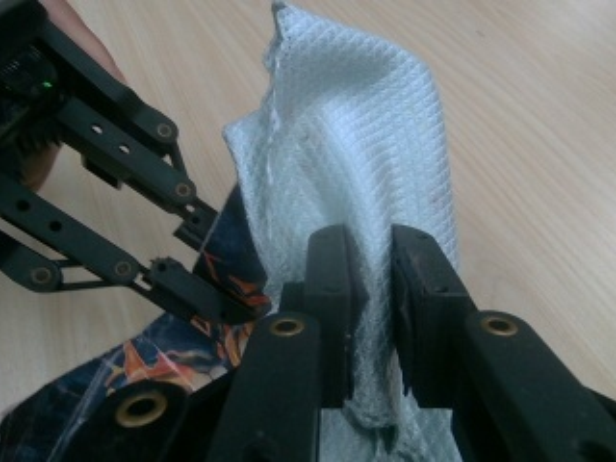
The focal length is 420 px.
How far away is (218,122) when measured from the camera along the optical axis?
27.6 cm

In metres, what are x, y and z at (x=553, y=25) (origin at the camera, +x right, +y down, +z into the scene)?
(0.208, -0.174, 0.342)

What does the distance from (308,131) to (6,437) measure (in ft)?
0.552

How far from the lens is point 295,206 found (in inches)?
4.12

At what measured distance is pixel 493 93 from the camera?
0.971 ft

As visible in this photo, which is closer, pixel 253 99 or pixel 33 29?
pixel 33 29

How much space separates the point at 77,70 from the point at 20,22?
0.060 ft

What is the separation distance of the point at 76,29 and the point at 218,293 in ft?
0.332

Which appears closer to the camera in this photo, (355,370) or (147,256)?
(355,370)

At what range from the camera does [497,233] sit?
0.766 feet

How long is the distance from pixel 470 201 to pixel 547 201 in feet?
0.159

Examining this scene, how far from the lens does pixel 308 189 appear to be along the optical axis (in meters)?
0.106

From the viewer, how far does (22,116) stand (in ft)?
0.419

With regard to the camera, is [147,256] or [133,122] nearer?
[133,122]

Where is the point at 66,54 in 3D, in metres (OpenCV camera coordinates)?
(-0.077, -0.056, 0.136)

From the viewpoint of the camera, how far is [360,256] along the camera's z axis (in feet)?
0.311

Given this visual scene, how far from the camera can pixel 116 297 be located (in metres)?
0.212
